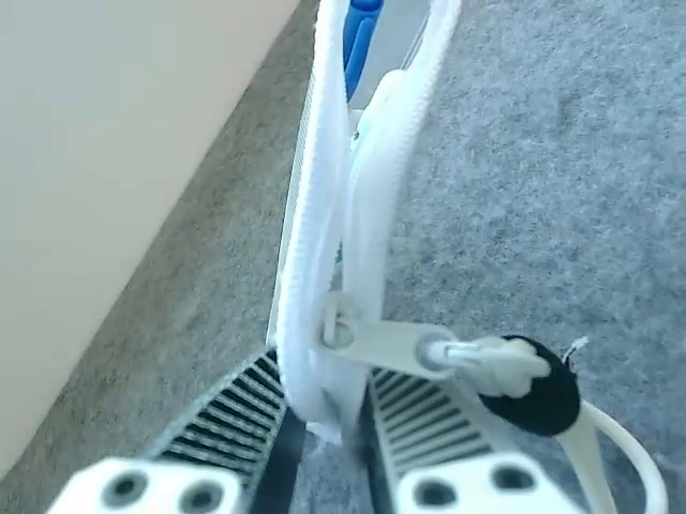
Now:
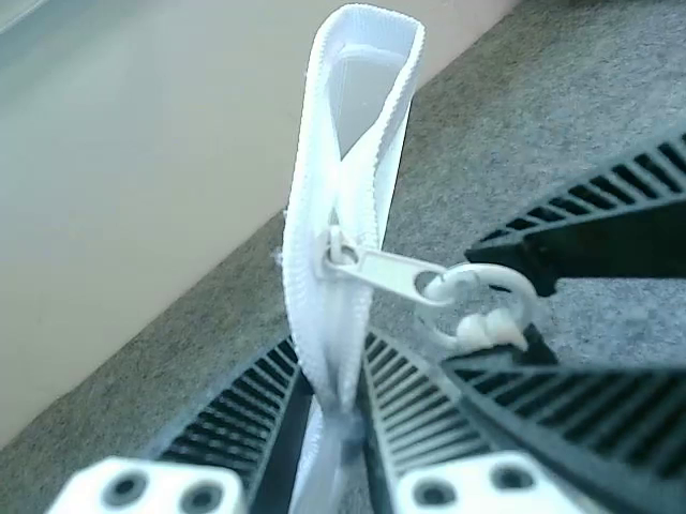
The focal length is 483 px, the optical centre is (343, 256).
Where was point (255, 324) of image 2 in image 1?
[172, 336]
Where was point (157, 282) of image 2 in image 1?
[64, 327]
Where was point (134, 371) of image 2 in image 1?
[71, 421]
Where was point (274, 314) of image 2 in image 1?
[186, 319]
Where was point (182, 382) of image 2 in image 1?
[118, 416]
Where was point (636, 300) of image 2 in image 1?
[492, 196]
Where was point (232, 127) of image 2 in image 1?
[81, 148]
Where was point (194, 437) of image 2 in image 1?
on the gripper
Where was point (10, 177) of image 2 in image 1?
out of view
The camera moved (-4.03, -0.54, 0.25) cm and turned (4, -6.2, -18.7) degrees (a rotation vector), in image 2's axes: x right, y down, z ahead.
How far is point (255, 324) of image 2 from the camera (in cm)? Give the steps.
In image 1: (172, 336)
Lens distortion: small
Corrected for the turn = (172, 336) rotated by (-4, 6.2, 18.7) degrees = (205, 318)
Disparity in x = 205 - 255 = -50 px
Pixels from centre = 205 - 343 = -138 px
Depth = (focal length × move right - pixels from centre × move ahead) / disparity = (483 × (-4.03) - (-138) × 0.25) / (-50) = (-1946.49 - (-34.5)) / (-50) = -1911.99 / (-50) = 38.2 cm
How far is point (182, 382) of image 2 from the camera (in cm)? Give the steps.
In image 1: (118, 416)
Lens distortion: small
Corrected for the turn = (118, 416) rotated by (-4, 6.2, 18.7) degrees = (131, 374)
Disparity in x = 131 - 182 = -51 px
Pixels from centre = 131 - 343 = -212 px
Depth = (focal length × move right - pixels from centre × move ahead) / disparity = (483 × (-4.03) - (-212) × 0.25) / (-51) = (-1946.49 - (-53)) / (-51) = -1893.49 / (-51) = 37.1 cm
